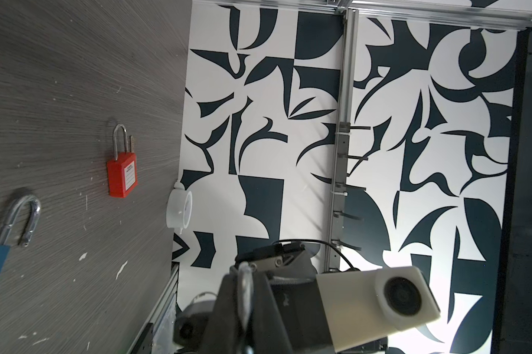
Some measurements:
Width-wise, the red padlock at <120, 166> comes in at 4 centimetres.
From one end to the other, the red padlock at <120, 166> is roughly 9 centimetres.
The distance from the shackle at <28, 199> to the red padlock at <120, 166> is 12 centimetres.
